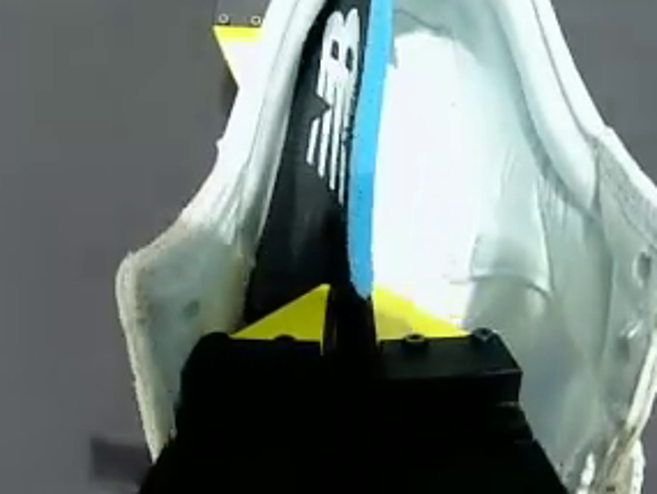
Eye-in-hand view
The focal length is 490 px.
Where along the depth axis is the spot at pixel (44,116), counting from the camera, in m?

0.192m.

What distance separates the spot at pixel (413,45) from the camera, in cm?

14.5cm.

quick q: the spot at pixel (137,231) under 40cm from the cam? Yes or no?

Yes.

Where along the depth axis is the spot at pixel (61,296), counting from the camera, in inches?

6.9in.

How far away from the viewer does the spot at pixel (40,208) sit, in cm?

18.3cm.

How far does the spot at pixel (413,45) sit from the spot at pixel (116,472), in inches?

7.4in.

